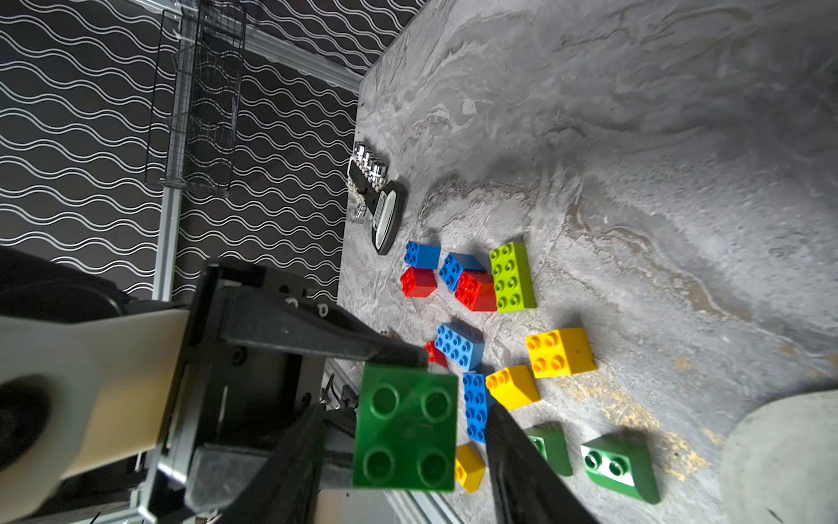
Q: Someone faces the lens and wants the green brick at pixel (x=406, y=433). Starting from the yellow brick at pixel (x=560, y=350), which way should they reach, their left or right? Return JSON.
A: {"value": "right"}
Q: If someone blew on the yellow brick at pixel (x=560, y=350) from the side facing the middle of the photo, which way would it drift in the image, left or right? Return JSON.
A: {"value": "right"}
